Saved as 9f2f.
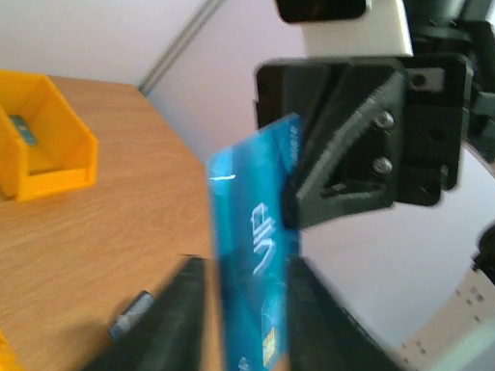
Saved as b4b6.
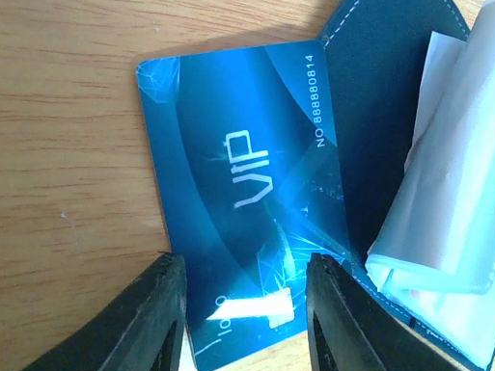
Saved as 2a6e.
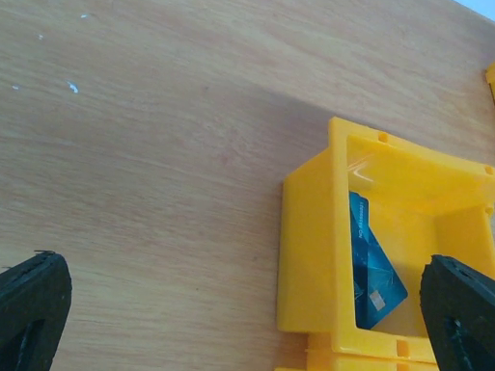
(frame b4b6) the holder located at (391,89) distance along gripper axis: 5 centimeters.
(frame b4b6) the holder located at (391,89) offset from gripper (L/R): Right by 5 centimeters.
